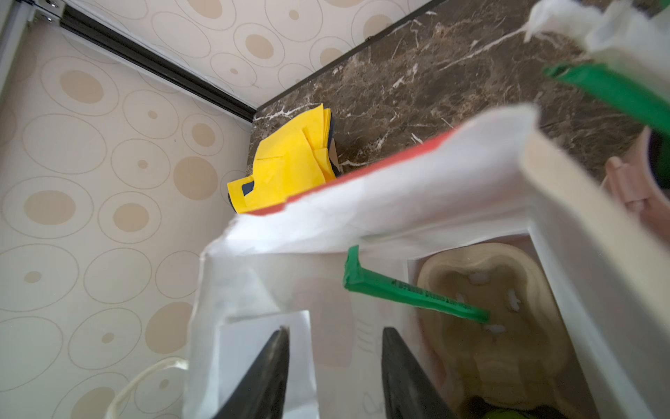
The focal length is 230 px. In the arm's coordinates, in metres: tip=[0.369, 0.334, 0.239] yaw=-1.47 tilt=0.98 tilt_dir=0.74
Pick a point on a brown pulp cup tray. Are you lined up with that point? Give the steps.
Brown pulp cup tray: at (497, 309)
Going straight down, the gripper lands at: (466, 304)
Offset right in the image ≈ 0.025 m
Offset up in the image ≈ -0.003 m
Image right, in the arm's axes = (cos(yaw), sin(yaw)) = (cos(-1.47), sin(-1.47)) = (0.101, -0.995)
Image up, in the arm's axes = (-sin(yaw), cos(yaw)) = (0.995, 0.101)
Move = offset right * image right + offset up * image up = 0.025 * (0.101, -0.995) + (-0.003) * (0.995, 0.101) = (0.000, -0.025) m
Target = tip + move = (0.369, 0.334) + (0.000, -0.025) = (0.369, 0.309) m
Length of the move = sqrt(0.000^2 + (-0.025)^2) = 0.025 m
Lined up (within 0.02 m)? 0.025 >= 0.02, so no
